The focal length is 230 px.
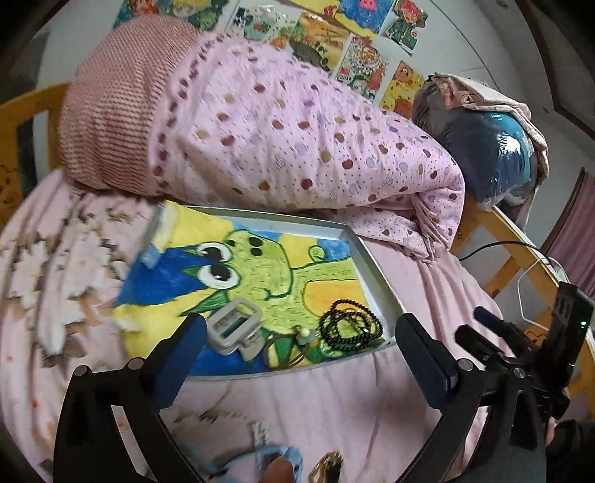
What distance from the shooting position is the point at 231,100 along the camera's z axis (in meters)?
0.289

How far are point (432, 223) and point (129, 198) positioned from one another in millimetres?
638

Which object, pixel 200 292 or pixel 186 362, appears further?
pixel 200 292

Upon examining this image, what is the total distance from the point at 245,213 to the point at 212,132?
0.139 m

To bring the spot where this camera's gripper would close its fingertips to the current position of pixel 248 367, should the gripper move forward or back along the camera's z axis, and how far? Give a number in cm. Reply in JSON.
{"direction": "forward", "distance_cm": 8.1}

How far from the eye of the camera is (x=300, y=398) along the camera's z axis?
0.669 feet

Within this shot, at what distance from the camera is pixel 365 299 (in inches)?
13.78

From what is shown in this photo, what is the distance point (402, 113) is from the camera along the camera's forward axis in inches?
41.75

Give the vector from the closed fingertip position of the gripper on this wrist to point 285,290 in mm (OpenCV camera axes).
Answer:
(-18, 20, 181)

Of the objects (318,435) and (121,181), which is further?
(121,181)

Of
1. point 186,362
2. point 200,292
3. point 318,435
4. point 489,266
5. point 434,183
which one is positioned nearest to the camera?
point 186,362

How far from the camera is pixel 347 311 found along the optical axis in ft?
1.040

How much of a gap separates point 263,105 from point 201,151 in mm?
123

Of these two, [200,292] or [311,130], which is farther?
[311,130]

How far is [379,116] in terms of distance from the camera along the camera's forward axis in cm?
40.5

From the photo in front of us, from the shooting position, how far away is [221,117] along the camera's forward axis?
0.281 m

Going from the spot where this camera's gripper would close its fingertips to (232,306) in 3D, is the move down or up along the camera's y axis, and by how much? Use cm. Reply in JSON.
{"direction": "down", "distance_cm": 2.5}

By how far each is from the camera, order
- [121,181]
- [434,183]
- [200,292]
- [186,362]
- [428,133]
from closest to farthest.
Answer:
[186,362]
[200,292]
[121,181]
[434,183]
[428,133]

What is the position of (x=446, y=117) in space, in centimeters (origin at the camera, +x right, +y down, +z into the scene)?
(44.8, -40.2, 50.0)

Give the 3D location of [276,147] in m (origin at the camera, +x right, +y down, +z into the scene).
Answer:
(-0.032, -0.148, 0.306)

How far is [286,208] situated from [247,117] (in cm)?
16.7

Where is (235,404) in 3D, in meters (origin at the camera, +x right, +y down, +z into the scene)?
(-0.060, 0.148, 0.176)

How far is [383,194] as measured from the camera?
392 mm

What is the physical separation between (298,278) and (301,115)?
25.6 cm

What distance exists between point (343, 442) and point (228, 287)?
233 mm

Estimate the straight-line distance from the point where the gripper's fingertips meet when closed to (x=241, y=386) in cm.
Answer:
13.2

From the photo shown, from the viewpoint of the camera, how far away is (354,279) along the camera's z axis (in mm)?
378
